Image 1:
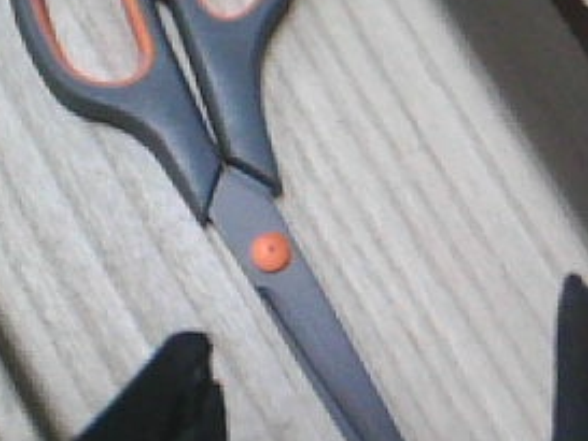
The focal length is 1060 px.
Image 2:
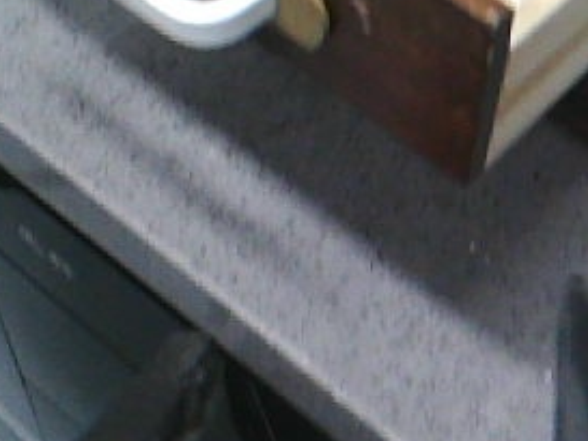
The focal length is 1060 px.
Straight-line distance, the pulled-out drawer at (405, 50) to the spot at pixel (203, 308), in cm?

18.2 cm

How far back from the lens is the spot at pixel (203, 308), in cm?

45.3 cm

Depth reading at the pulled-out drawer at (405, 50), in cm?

30.8 cm

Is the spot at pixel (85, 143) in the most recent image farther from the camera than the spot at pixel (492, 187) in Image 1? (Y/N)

Y

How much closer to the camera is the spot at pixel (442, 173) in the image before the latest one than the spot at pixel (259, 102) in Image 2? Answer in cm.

20.5 cm

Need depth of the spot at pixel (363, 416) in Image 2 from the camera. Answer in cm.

40.4 cm

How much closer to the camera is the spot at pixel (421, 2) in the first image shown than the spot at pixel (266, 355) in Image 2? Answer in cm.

13.5 cm

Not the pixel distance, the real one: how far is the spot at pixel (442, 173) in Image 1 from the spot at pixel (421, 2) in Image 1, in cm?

5.2 cm

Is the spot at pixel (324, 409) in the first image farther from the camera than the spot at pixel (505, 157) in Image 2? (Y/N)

N

